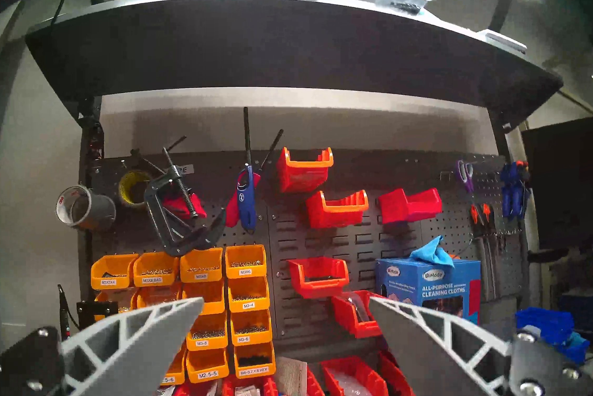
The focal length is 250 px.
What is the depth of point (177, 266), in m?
0.566
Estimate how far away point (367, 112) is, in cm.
88.2
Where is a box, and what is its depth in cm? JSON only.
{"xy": [449, 290], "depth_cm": 52.0}
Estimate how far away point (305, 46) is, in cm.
54.0
